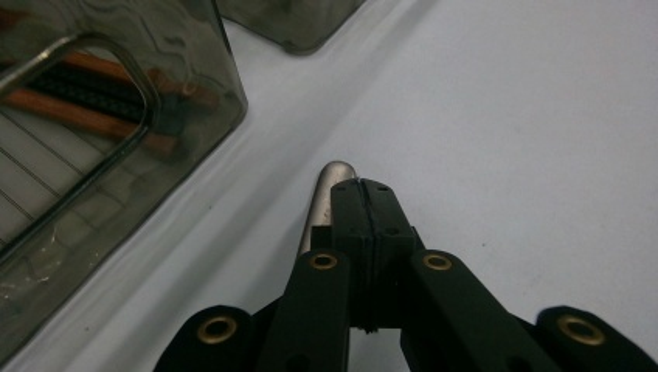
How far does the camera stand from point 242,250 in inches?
4.44

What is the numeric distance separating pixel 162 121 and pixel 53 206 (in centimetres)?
3.5

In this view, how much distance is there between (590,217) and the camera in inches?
4.58

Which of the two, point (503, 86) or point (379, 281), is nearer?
point (379, 281)

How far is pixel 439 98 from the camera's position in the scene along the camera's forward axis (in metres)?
0.139

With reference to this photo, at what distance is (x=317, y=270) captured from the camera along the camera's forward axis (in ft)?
0.218

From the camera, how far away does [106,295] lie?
10.7 centimetres

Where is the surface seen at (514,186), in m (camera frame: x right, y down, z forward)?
(0.067, 0.000, 0.122)

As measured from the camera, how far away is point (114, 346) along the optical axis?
0.329ft

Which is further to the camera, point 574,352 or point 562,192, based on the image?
point 562,192

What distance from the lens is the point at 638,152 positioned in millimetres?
127

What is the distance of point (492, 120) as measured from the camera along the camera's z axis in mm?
134

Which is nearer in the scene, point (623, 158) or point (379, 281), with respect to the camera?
point (379, 281)

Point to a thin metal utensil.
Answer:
(325, 189)

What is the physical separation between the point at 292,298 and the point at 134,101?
10.9cm

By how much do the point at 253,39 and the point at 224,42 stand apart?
53 millimetres

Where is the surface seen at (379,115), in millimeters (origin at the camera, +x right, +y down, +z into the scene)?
(20, -29, 136)
